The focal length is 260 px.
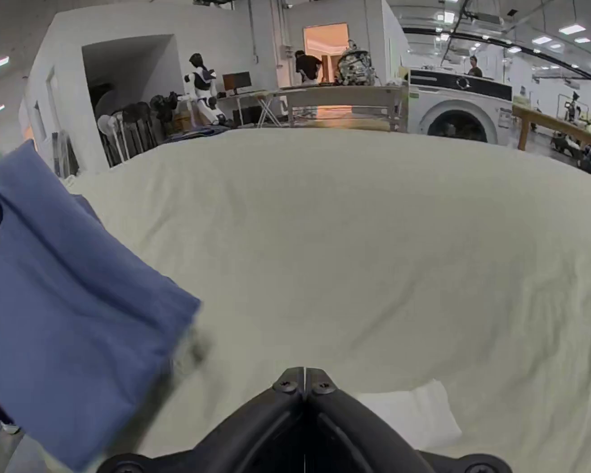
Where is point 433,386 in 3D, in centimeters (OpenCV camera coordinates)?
(9.9, 10.6, 14.4)

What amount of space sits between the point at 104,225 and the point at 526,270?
688 mm

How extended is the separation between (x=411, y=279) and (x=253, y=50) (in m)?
6.856

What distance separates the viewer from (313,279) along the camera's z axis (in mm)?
255

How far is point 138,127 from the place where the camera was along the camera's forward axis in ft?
12.716

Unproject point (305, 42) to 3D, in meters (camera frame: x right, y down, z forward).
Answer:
(0.212, -4.932, 5.328)

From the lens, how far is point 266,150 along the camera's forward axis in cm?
71.5

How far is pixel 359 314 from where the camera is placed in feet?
0.694

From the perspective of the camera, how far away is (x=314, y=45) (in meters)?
5.527

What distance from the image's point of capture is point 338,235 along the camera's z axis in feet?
1.029

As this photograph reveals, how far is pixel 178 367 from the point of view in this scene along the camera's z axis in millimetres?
183

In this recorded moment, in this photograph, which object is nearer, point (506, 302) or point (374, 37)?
point (506, 302)

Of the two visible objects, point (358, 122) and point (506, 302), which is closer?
point (506, 302)

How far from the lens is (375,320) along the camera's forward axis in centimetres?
20.3

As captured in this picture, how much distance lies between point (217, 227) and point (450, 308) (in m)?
0.312

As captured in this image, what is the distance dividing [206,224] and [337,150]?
0.422 meters

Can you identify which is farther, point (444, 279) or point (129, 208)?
point (129, 208)

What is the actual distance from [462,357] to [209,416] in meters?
0.198

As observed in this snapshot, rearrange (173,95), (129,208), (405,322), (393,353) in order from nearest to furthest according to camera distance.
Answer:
(393,353)
(405,322)
(129,208)
(173,95)

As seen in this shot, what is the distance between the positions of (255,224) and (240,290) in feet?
0.419

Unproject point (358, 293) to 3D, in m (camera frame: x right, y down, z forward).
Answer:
(0.059, 0.053, 0.232)

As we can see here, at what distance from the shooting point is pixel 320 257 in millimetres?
282

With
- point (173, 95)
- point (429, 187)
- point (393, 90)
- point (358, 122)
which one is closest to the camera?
point (429, 187)
